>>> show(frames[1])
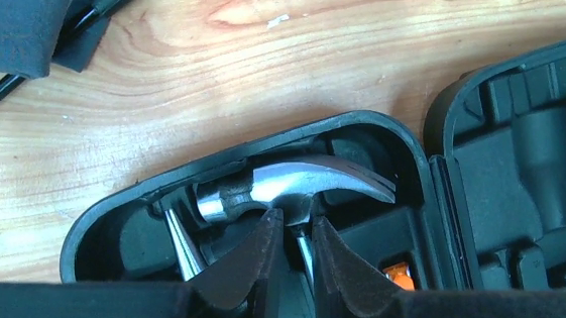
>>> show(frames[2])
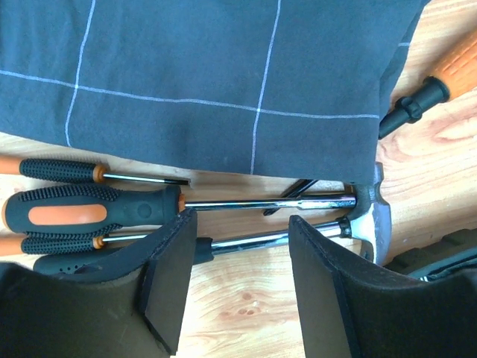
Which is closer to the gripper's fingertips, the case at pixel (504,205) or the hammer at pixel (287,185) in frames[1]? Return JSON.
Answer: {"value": "hammer"}
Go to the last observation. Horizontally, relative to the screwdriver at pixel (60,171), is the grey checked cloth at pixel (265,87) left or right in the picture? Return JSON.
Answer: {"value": "right"}
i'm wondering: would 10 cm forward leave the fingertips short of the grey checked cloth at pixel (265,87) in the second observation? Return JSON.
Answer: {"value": false}
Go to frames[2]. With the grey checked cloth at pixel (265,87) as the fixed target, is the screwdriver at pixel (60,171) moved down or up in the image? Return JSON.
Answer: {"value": "up"}
